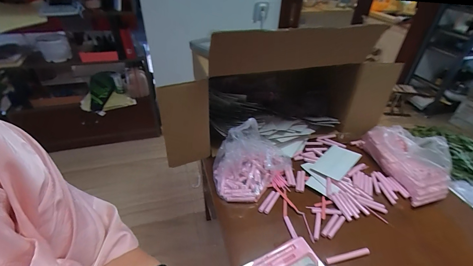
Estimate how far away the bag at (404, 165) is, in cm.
86.2
